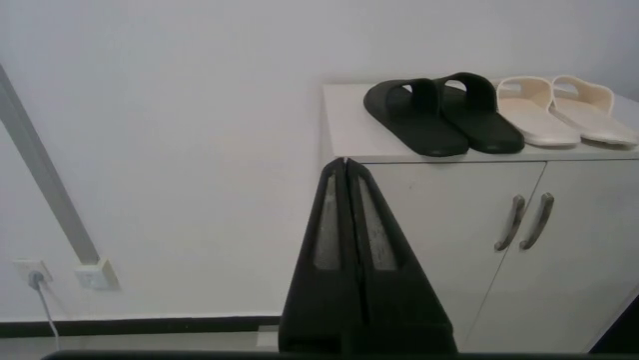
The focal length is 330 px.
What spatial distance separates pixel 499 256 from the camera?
1.584 feet

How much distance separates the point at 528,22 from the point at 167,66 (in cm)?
67.2

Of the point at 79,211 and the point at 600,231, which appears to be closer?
the point at 600,231

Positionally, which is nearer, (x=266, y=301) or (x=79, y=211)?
(x=79, y=211)

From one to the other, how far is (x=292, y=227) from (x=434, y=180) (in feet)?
1.532

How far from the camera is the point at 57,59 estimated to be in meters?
0.577

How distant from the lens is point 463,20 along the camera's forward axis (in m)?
0.584

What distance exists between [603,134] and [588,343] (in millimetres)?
488

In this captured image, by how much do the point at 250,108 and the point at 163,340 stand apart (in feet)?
2.571

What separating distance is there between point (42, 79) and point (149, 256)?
454 millimetres

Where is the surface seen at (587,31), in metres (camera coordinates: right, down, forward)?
(0.516, -0.290, 0.609)

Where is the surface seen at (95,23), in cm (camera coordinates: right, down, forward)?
(-37.9, -27.5, 55.1)

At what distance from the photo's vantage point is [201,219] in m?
0.775

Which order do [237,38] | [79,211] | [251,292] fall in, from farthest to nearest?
[251,292] > [79,211] > [237,38]

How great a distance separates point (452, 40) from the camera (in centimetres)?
60.2

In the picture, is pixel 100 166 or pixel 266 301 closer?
pixel 100 166

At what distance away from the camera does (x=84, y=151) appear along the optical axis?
0.670 meters

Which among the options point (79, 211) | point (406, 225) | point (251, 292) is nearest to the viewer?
point (406, 225)

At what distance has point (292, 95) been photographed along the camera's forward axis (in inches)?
24.93

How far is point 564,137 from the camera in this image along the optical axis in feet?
1.299

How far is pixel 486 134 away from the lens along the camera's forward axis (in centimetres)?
39.1

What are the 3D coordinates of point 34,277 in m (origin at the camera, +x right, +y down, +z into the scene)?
(-0.745, 0.247, 0.850)

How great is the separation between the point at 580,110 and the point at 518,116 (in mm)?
102
